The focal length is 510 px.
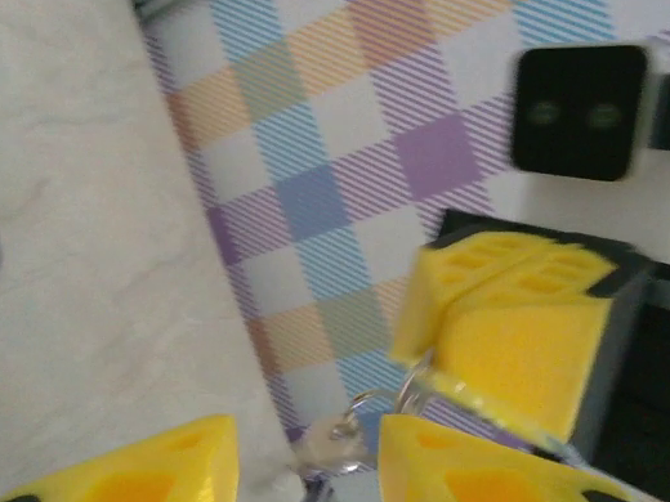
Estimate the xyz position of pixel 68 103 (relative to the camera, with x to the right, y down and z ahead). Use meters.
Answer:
(-0.263, -0.146, 0.482)

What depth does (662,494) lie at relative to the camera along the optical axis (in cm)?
14.6

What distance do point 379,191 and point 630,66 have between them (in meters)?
0.518

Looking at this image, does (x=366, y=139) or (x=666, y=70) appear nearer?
(x=666, y=70)

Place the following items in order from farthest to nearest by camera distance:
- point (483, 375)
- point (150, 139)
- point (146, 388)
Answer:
point (150, 139)
point (146, 388)
point (483, 375)

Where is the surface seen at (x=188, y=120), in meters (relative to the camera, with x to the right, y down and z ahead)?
(-0.213, -0.190, 0.724)

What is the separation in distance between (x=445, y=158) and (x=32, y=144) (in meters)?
0.457

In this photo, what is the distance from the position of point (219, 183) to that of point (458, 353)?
65.7cm

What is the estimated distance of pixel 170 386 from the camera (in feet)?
1.640

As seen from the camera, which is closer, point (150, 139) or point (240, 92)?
point (150, 139)

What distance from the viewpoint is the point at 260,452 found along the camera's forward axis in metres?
0.615

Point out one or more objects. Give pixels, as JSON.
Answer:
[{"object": "small silver key", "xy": [331, 447]}, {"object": "ring", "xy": [409, 389]}]

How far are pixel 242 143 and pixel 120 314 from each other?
13.00 inches

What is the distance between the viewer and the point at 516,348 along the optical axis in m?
0.112

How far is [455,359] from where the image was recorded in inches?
4.35

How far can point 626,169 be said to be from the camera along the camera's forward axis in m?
0.161

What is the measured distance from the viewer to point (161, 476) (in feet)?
0.227

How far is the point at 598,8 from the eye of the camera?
57.2 cm
